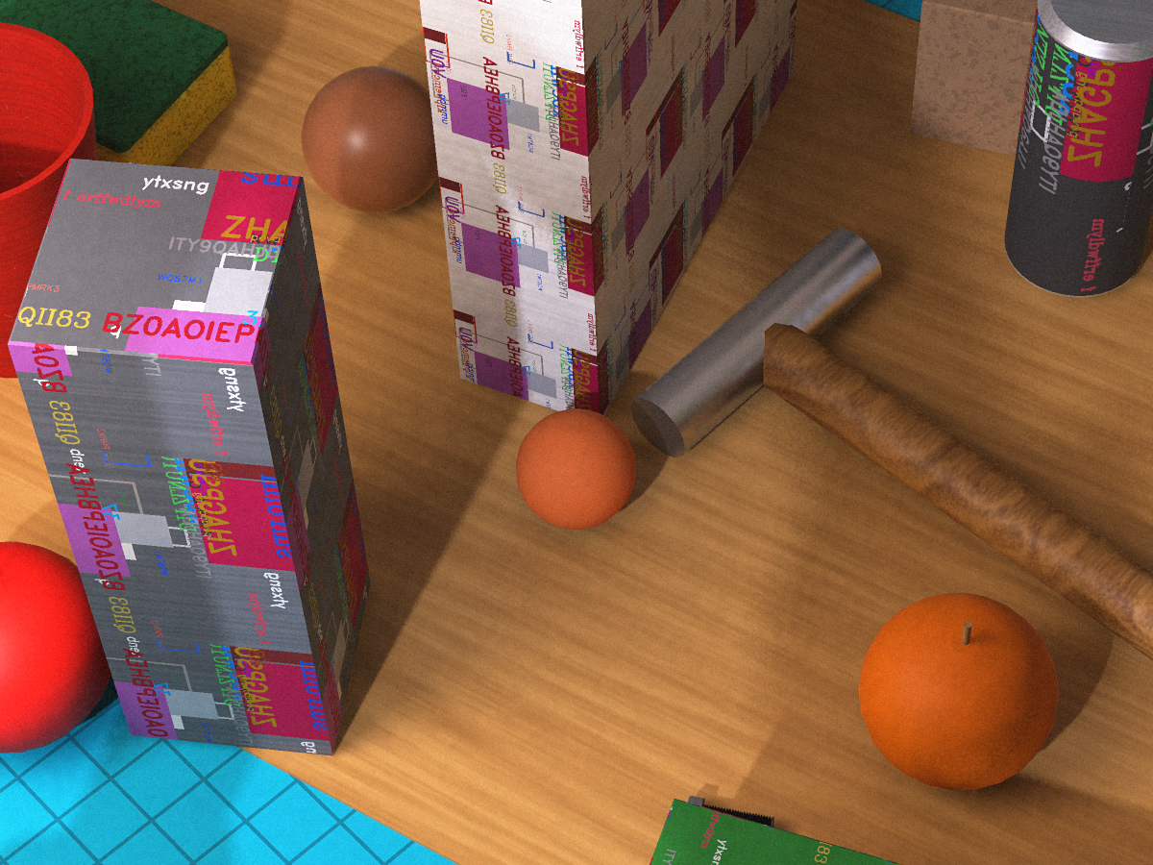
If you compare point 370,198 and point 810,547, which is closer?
point 810,547

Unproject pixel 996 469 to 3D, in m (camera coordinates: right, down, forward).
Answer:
(0.148, 0.013, 0.967)

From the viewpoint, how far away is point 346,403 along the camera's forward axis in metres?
1.024

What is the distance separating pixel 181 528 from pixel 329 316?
0.231 m

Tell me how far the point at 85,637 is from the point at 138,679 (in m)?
0.022

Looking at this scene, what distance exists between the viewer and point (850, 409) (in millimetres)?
985

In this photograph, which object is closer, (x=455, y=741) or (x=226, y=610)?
(x=226, y=610)

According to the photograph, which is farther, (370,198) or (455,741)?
(370,198)

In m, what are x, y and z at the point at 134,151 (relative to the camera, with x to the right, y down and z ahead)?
(-0.172, -0.109, 1.069)

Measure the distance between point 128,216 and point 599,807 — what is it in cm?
26.2

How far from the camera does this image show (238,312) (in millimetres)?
773

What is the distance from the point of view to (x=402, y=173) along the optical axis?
1.045 m

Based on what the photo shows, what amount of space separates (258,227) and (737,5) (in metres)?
0.282

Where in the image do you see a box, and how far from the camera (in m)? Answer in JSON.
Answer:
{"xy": [198, 448], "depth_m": 0.797}

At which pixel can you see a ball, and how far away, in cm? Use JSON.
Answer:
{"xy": [576, 469], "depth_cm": 95.4}

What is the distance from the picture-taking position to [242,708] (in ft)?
3.000

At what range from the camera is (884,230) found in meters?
1.067

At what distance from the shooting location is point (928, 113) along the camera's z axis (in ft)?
3.557

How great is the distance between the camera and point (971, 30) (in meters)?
1.042
